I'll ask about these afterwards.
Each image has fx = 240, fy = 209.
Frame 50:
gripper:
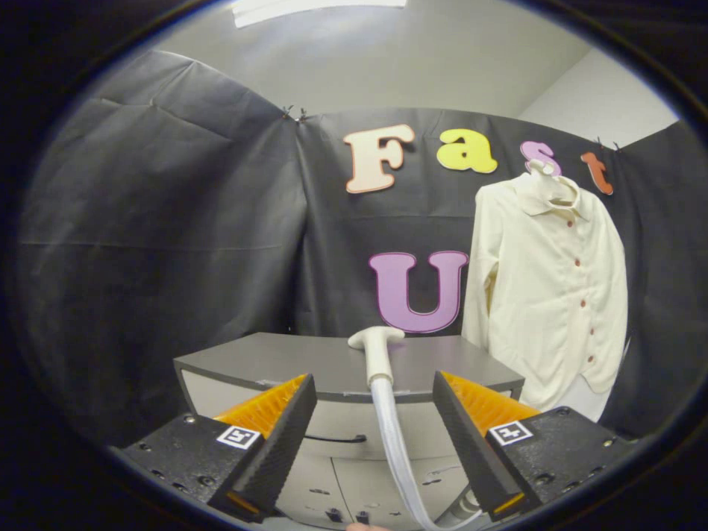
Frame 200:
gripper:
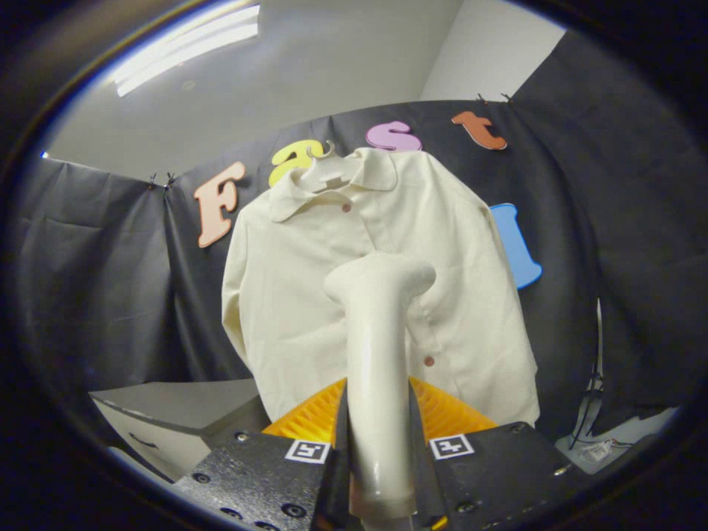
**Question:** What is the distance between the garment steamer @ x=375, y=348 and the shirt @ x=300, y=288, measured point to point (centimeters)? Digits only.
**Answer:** 23.5

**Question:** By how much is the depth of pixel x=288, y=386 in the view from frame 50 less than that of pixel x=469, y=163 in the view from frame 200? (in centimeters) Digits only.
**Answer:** 58.5

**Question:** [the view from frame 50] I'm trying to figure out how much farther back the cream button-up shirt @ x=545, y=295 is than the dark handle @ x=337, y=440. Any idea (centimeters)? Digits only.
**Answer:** 11.5

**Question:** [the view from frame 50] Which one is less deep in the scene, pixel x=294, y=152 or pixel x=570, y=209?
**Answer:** pixel x=570, y=209

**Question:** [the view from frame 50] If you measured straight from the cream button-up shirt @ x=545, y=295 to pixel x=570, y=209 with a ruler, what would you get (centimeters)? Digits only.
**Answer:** 24.1

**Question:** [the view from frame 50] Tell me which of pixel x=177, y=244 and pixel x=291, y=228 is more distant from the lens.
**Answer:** pixel x=291, y=228

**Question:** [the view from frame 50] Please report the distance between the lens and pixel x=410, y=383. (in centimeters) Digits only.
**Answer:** 26.2

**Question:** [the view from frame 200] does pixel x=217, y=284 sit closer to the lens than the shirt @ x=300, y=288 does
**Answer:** no

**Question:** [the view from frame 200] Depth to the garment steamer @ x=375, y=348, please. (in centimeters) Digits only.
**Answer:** 12.1

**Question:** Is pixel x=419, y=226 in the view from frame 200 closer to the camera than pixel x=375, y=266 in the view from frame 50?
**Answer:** yes

